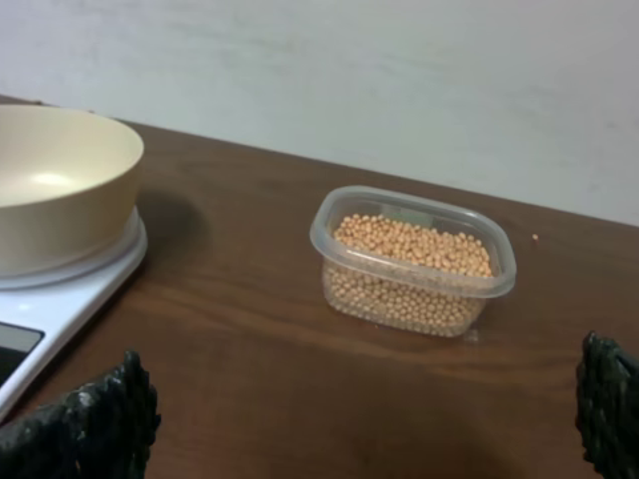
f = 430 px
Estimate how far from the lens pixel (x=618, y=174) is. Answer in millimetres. 560 millimetres
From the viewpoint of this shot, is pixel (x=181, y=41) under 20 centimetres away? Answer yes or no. no
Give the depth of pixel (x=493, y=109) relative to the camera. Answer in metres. 0.546 metres
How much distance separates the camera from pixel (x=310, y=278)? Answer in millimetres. 392 millimetres
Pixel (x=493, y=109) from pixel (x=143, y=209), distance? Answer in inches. 17.3 inches
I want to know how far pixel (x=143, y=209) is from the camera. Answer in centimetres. 45.3 centimetres
